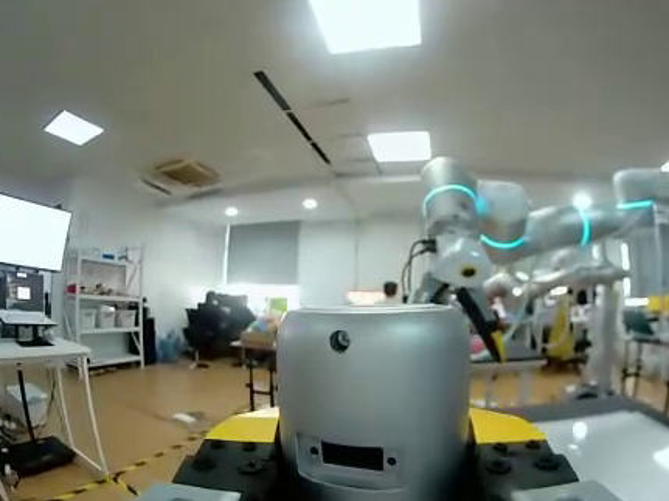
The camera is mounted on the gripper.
farthest of pixel (179, 45) and pixel (505, 171) ... Pixel (505, 171).
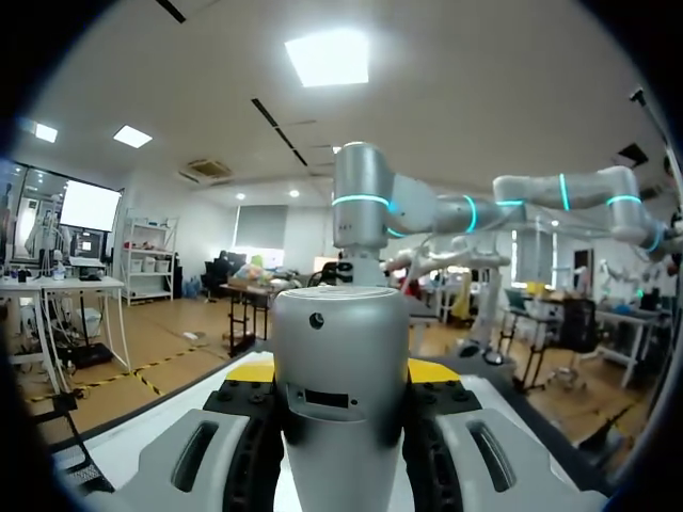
farthest of pixel (192, 365) and pixel (299, 255) ... Pixel (299, 255).
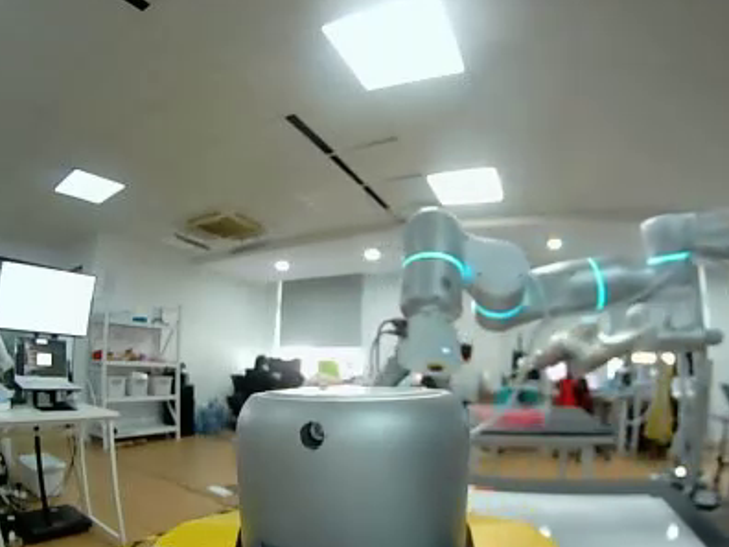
farthest of pixel (497, 232) and pixel (551, 137) ... Pixel (497, 232).
